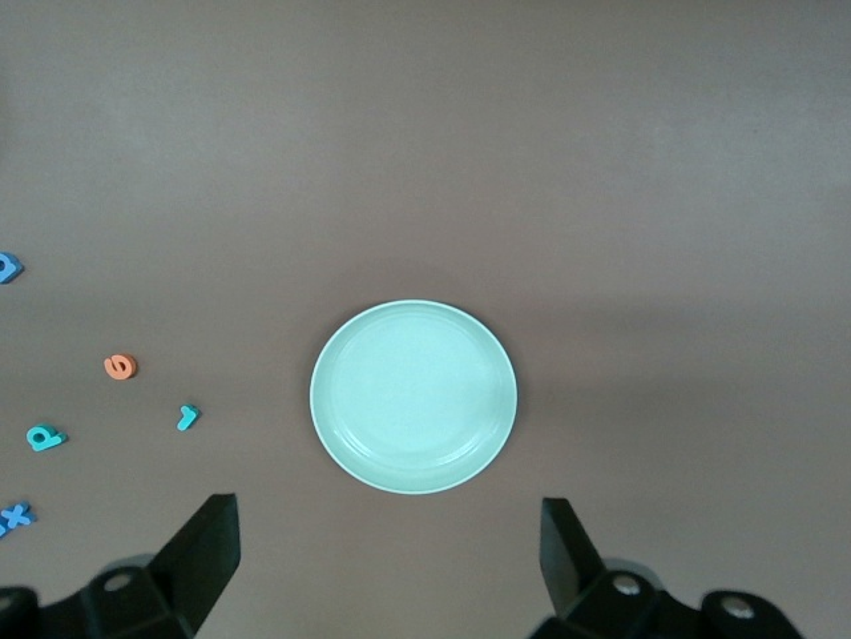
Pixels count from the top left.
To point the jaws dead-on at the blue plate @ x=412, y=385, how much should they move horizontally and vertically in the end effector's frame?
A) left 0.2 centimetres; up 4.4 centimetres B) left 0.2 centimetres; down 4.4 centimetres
B

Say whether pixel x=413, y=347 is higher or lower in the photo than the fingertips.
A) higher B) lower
A

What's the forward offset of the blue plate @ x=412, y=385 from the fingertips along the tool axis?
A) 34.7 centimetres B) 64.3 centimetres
A

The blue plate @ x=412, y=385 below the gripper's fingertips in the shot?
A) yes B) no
B

